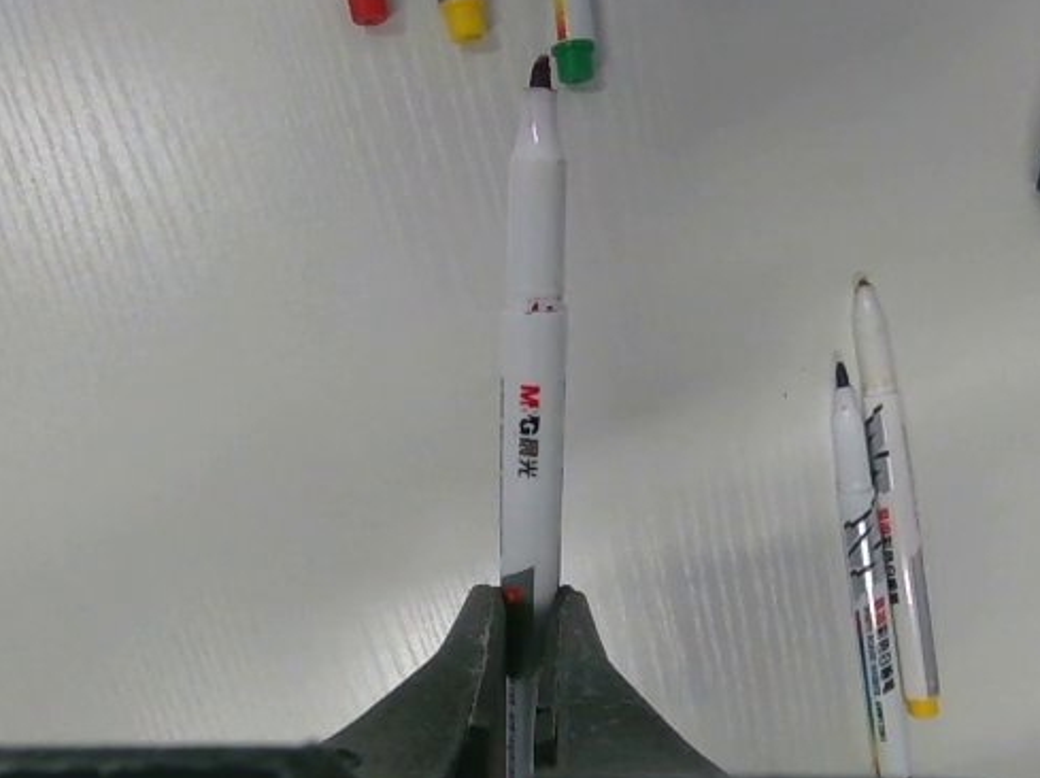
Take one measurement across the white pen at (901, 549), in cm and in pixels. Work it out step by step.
True size ≈ 12.9 cm
Endpoints: (866, 278), (924, 717)
Apparent size = √((924 − 866)² + (717 − 278)²) = 443 px
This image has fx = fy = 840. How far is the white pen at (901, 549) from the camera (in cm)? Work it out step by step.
Depth = focal length × true size / apparent size = 840 × 12.9 / 443 = 24.5 cm
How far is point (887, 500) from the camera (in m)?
0.233
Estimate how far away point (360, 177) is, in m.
0.205
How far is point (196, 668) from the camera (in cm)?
23.0
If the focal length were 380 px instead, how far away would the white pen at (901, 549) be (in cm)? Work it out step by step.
Depth = focal length × true size / apparent size = 380 × 12.9 / 443 = 11.1 cm
